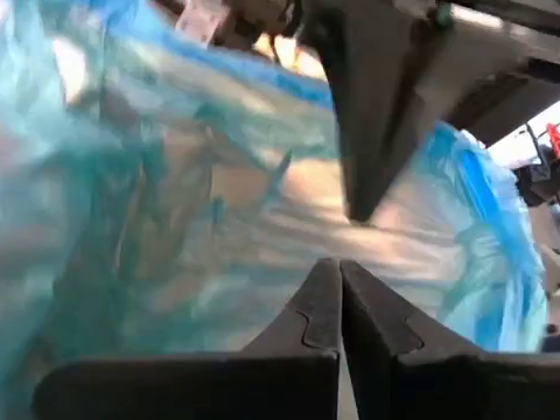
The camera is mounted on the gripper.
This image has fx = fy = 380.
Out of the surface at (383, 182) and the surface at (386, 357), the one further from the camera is the surface at (383, 182).
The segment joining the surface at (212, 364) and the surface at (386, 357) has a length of 0.037 metres.
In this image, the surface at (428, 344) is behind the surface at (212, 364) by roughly 0.024 metres.
